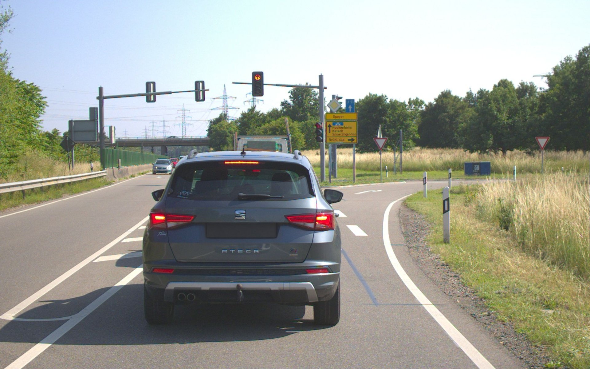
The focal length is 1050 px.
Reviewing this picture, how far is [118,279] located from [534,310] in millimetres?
5373

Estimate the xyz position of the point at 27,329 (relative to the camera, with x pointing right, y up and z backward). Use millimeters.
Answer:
(-2403, -1336, -9531)

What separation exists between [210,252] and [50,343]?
1513mm

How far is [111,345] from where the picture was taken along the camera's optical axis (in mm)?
8699

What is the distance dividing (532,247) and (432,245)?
182cm

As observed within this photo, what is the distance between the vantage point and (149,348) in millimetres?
8580

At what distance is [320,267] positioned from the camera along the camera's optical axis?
8969 millimetres

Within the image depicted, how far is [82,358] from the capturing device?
26.6 feet

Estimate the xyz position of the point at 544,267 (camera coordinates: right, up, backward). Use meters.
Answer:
(3.79, -1.29, -15.83)

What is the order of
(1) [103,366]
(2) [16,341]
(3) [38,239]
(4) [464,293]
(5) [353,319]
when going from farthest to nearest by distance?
(3) [38,239]
(4) [464,293]
(5) [353,319]
(2) [16,341]
(1) [103,366]

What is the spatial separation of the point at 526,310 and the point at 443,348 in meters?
2.29

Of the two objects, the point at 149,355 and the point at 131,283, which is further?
the point at 131,283

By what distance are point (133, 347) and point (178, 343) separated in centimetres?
40

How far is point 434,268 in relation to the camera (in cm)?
1575

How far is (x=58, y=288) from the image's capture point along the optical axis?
12.5 meters

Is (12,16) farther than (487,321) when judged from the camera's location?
Yes

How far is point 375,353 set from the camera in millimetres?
8490

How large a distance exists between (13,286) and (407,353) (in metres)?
5.89

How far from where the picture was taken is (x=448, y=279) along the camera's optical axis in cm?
1426

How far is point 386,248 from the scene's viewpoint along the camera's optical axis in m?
18.5

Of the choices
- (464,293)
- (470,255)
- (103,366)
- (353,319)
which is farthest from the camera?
(470,255)

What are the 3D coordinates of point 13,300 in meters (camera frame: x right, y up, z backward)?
(-3.04, -1.29, -11.44)

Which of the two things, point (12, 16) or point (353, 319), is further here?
point (12, 16)
